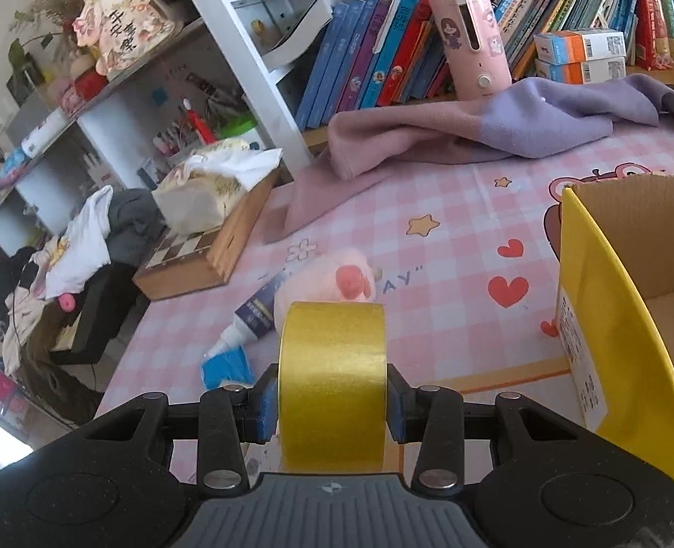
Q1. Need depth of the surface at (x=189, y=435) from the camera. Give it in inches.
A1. About 3.3 inches.

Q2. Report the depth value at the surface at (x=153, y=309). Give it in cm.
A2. About 47.1 centimeters.

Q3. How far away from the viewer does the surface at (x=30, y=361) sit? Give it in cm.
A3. About 51.9 centimeters.

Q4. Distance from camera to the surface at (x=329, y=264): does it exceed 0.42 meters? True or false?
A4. False.

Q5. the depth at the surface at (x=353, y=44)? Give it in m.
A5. About 0.487 meters.

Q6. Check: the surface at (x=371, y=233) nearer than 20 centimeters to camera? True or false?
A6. False.

